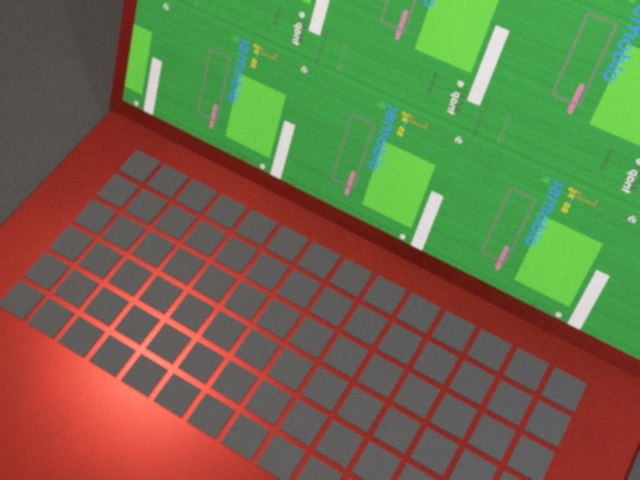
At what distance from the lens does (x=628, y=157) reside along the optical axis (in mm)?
352

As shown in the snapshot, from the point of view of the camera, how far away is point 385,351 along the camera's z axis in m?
0.40

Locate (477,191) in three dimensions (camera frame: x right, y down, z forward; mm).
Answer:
(74, -23, 389)

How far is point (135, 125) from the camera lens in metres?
0.47

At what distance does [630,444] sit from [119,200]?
278 mm

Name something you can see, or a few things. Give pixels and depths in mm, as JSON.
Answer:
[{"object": "laptop", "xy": [337, 250], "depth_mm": 425}]

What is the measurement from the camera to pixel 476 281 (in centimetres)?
40.8

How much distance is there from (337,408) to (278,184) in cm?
12.5

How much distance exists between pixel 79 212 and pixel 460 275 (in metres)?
0.20

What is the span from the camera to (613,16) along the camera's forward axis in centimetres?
33.4

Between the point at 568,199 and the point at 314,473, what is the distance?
0.543ft

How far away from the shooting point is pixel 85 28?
523mm

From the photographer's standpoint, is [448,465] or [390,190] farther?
[390,190]

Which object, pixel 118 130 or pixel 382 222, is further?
pixel 118 130

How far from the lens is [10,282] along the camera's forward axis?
0.42 m

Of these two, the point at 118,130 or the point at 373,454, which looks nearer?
the point at 373,454

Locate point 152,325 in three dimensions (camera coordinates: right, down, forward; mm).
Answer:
(-81, 41, 402)

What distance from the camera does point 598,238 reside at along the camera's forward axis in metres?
0.37
